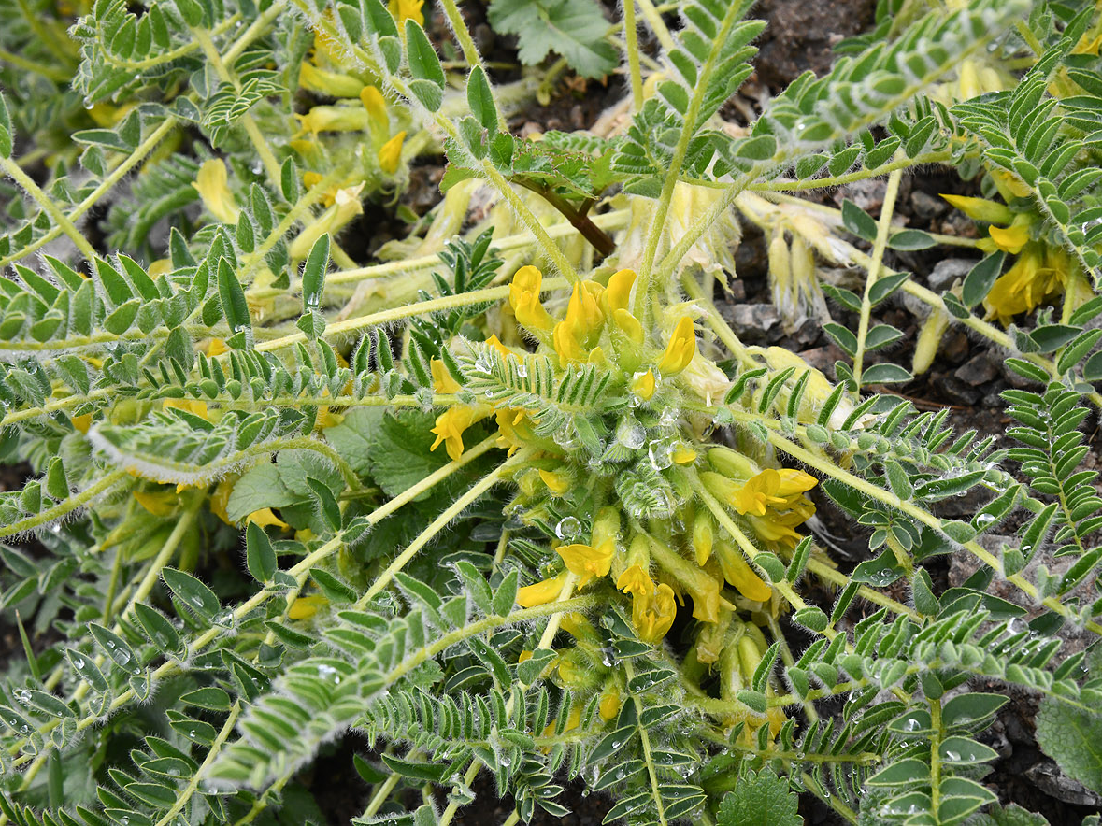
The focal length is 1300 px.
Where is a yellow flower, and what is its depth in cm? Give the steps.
Position in the image: (1026, 283)
Edges: (988, 316), (1063, 257)
Size in the image = sqrt((1063 - 988)**2 + (316 - 257)**2) = 95 px
Actual size ~ 2.6 cm
Distance from the camera = focal length * actual size / size in the image = 1300 * 2.6 / 95 = 35.6 cm
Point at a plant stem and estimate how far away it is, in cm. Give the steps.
Position in the image: (873, 274)
Edges: (857, 389), (894, 172)
Size in the image = sqrt((894 - 857)**2 + (389 - 172)**2) = 220 px
Actual size ~ 6.2 cm
Distance from the camera = focal length * actual size / size in the image = 1300 * 6.2 / 220 = 36.6 cm
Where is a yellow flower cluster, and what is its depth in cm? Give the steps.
Position in the image: (624, 537)
Edges: (530, 266), (754, 721)
Size in the image = sqrt((754 - 530)**2 + (721 - 266)**2) = 507 px
Actual size ~ 12.6 cm
Distance from the camera = focal length * actual size / size in the image = 1300 * 12.6 / 507 = 32.3 cm
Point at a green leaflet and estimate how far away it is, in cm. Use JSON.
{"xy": [555, 23], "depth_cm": 43.0}
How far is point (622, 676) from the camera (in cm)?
32.0
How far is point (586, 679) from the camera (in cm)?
31.8
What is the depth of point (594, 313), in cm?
31.9
